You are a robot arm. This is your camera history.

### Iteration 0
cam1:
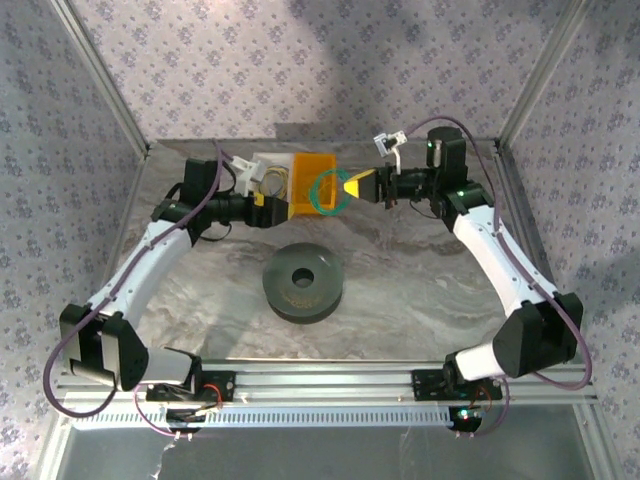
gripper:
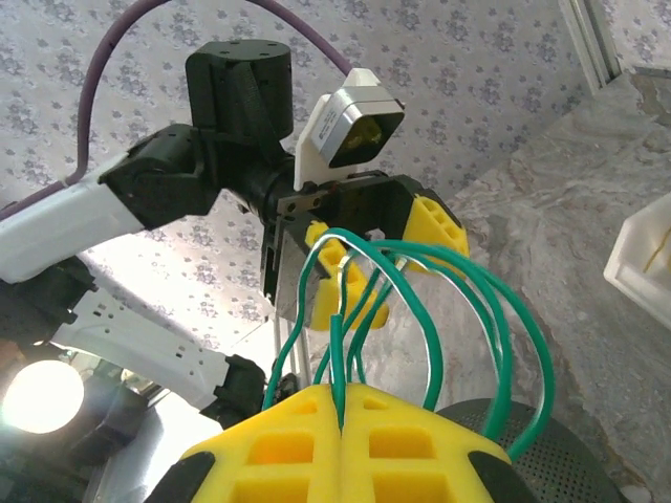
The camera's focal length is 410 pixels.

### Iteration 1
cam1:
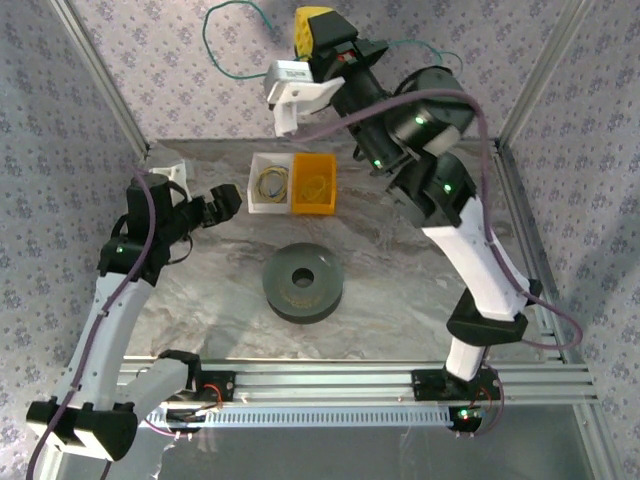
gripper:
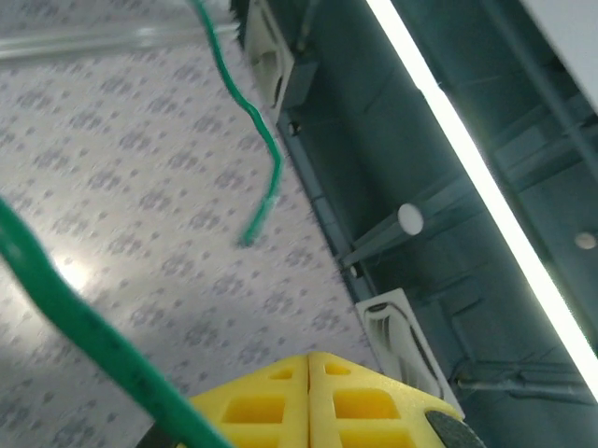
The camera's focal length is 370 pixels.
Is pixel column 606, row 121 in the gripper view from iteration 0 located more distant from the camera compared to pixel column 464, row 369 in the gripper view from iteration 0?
Yes
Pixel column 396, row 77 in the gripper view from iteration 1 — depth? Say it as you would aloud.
Two hundred seventy-three centimetres
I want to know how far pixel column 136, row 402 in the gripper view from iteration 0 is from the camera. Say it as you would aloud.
Ninety-two centimetres
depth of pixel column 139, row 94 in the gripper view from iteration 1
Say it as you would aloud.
Sixty-five centimetres
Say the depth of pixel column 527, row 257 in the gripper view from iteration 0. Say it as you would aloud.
Fifty-five centimetres
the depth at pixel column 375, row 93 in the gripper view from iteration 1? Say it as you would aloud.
Two hundred ninety-four centimetres
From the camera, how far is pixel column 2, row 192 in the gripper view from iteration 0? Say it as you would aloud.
Sixty-nine centimetres
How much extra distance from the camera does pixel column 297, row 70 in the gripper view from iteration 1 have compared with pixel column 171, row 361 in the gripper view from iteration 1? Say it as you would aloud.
Two hundred fifty-six centimetres
